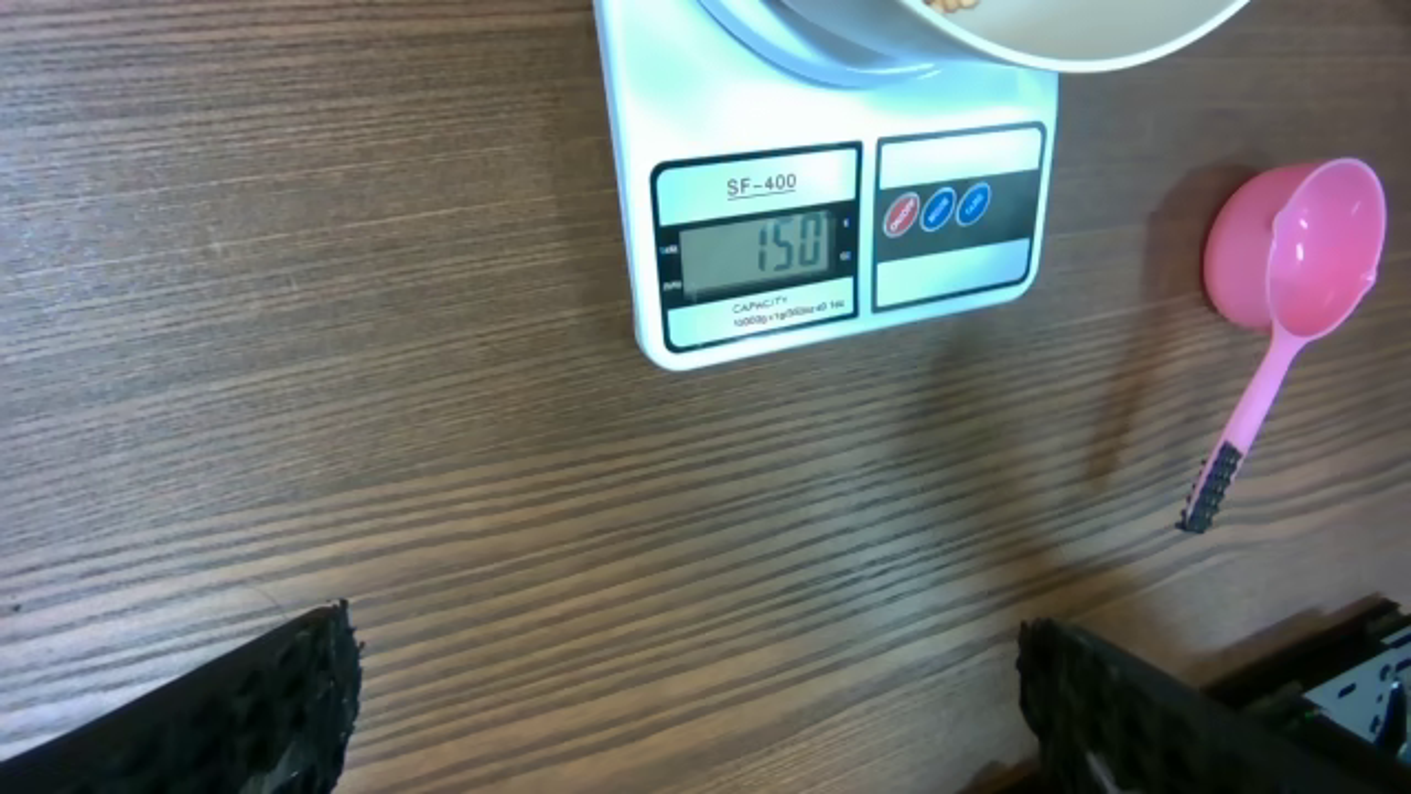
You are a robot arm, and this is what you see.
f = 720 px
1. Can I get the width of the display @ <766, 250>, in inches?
about 0.7 in
